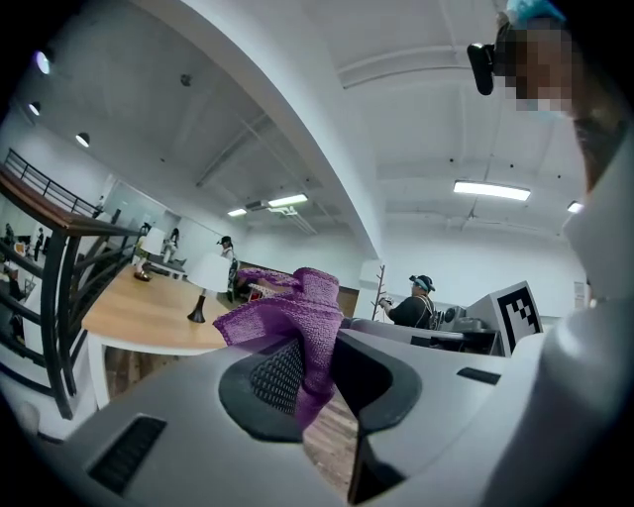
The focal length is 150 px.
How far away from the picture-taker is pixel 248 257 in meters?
6.044

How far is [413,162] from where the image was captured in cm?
199.4

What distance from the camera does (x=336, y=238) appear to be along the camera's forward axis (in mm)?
4148

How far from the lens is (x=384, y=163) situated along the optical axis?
2.254 metres

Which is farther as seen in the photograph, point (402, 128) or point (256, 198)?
point (256, 198)

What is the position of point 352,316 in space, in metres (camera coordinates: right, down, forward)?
(0.859, 1.429, 3.273)

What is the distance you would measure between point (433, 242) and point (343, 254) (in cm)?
216.5

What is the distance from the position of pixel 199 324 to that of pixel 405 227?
3827mm

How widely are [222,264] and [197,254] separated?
20.107 feet

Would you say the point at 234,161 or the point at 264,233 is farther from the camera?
the point at 264,233

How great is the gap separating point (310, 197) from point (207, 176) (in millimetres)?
3608

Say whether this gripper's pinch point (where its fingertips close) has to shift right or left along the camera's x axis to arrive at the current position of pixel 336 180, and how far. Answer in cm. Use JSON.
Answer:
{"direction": "right", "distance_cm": 20.1}

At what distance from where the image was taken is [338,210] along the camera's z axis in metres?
3.775

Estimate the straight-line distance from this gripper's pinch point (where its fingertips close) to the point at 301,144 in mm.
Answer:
1363

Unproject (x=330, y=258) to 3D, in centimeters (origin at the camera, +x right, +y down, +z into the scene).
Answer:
(41.6, 11.2, 403.9)

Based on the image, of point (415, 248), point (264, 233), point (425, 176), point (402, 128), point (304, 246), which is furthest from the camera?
point (264, 233)

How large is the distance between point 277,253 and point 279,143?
346.7cm

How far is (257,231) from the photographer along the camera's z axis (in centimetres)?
630.3

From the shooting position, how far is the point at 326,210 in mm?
3869

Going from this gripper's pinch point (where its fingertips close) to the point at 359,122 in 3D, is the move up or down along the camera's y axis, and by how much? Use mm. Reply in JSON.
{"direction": "up", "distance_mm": 1921}

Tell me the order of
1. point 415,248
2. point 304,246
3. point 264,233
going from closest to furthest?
1. point 415,248
2. point 304,246
3. point 264,233

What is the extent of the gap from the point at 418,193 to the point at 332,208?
6.730 ft

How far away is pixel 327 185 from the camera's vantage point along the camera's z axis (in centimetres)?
148.5

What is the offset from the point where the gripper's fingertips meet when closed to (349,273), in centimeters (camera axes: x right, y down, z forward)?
(84.3, 42.0, 355.0)

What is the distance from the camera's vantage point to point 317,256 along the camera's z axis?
426.8 cm

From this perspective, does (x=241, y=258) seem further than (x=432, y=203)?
Yes

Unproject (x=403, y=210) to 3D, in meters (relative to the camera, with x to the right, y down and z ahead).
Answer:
(1.927, -0.970, 2.912)
